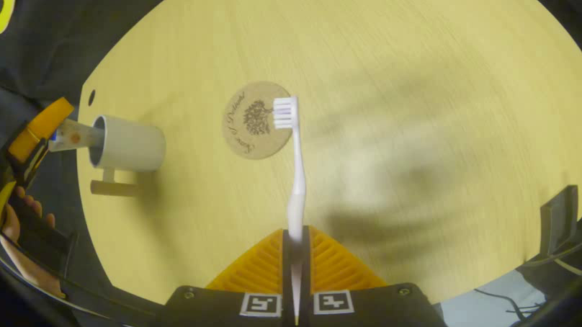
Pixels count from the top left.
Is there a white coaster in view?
no
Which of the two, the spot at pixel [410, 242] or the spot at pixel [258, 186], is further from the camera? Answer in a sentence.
I think the spot at pixel [258, 186].
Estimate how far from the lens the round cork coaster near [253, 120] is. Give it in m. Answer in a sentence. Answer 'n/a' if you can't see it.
It's roughly 0.263 meters from the lens.
